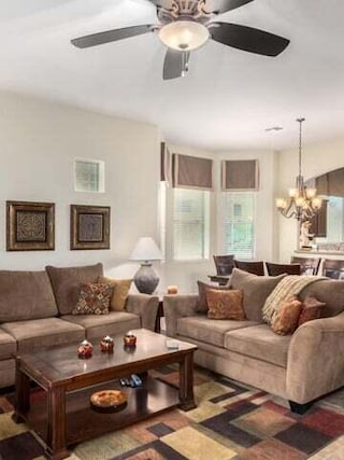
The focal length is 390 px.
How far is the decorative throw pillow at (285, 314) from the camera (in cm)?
329.7
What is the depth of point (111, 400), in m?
2.78
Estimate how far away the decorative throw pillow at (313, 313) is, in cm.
325.1
